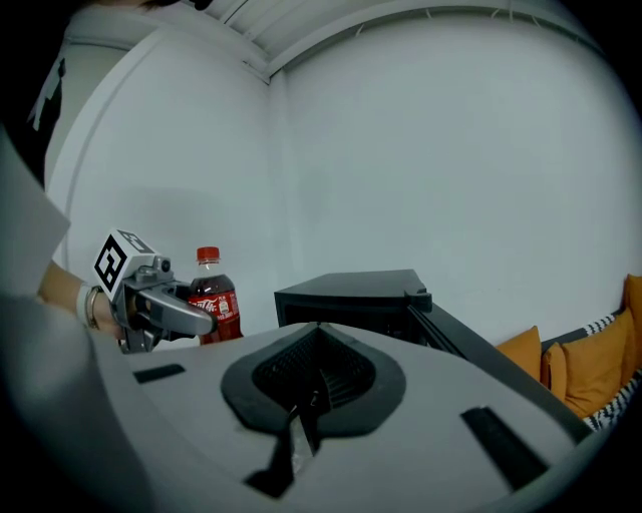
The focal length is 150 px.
1. What depth does the camera see the point near 352,292 at (centimeters)? Number only.
35.5
2. Which has more distance from the camera: the point at 218,156 or the bottle near 215,301?
point at 218,156
3. Estimate how far from the lens the point at 367,272 is. Give it in centimeters. Number only.
62.7
4. Can you tell how much farther the camera is from the point at 240,225 than from the point at 197,320 (centimeters)? Number only.
55.5
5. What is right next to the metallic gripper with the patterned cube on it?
A red-capped cola bottle
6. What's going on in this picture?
A person's arm is beside a gray mechanical gripper with a marker cube, held close to a bottle of cola in a white-walled room, with a dark box-like object and orange cushions nearby.
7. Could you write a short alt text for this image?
A fisheye view of a white-walled room with a cola bottle, a gripper bearing a black-and-white marker, and orange cushions.
